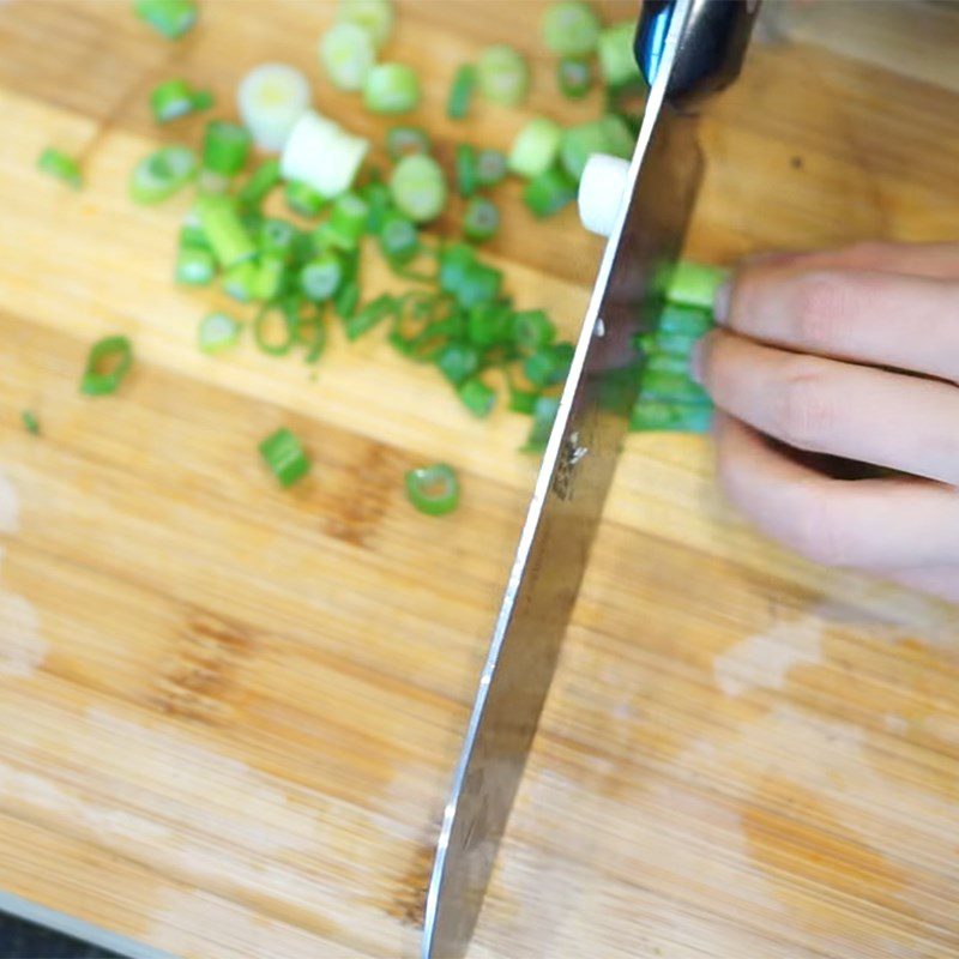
The green onion slice @ (418, 187): how wide?
Around 0.010 meters, I'd say.

How broad is the chopped green onion @ (323, 155)?
0.012 meters wide.

